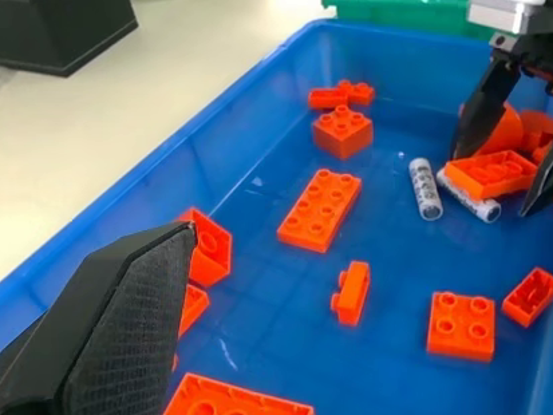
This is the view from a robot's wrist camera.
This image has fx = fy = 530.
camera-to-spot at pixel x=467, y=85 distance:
36.1 centimetres
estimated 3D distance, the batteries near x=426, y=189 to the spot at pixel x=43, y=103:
37.7 centimetres
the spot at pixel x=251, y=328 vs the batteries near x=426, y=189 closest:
the spot at pixel x=251, y=328
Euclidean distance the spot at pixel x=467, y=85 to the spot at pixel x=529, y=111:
4.7 centimetres
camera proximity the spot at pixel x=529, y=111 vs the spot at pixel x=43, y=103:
the spot at pixel x=529, y=111
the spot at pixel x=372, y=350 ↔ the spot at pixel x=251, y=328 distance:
6.1 centimetres
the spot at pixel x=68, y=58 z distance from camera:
54.3 centimetres
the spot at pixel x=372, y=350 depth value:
24.3 centimetres
